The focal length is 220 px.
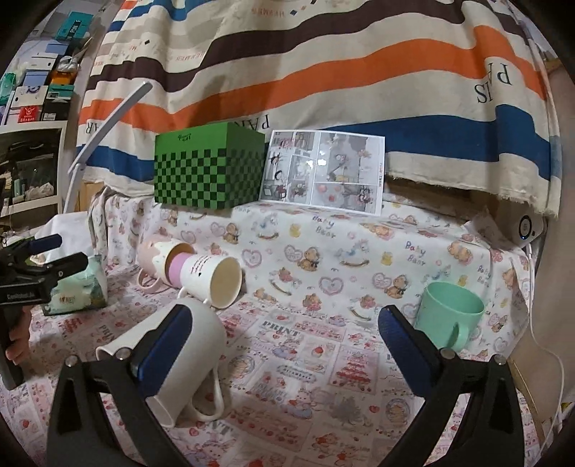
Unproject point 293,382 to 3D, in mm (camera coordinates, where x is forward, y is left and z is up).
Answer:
(195, -7, -145)

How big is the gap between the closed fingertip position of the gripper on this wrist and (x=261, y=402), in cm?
12.2

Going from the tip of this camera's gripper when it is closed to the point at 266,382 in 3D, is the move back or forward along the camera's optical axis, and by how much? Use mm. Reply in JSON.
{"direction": "forward", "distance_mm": 64}

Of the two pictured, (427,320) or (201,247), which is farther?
(201,247)

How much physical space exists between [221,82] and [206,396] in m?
0.492

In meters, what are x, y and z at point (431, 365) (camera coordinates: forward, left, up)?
(0.057, -0.052, -0.044)

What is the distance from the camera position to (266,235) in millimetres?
327

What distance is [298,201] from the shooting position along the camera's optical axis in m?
0.392

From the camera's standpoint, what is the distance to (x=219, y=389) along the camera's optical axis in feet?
0.525

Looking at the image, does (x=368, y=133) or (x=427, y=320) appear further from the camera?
(x=368, y=133)

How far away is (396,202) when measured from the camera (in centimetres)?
35.6

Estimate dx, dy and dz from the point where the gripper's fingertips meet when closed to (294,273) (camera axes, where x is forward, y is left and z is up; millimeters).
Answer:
(197, -12, -10)

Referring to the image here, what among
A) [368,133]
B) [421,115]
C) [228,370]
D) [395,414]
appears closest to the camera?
[395,414]

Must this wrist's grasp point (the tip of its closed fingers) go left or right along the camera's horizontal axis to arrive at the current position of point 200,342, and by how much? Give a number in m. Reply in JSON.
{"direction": "left", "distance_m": 0.074}

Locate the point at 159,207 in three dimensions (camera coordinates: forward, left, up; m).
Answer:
(0.386, 0.254, 0.070)

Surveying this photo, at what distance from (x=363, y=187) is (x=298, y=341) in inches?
10.83

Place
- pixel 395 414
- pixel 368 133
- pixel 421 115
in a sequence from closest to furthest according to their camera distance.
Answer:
pixel 395 414, pixel 421 115, pixel 368 133

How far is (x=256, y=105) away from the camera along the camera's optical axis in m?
0.393

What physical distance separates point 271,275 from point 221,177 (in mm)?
170

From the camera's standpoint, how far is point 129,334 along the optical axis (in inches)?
5.36

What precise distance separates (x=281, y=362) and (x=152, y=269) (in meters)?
0.264

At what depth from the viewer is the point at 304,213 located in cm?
31.3

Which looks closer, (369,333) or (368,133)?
(369,333)

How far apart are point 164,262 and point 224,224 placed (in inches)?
4.67

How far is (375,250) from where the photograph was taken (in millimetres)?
273

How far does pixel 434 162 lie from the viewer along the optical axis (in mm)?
267

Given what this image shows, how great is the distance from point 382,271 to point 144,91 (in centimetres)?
47.0
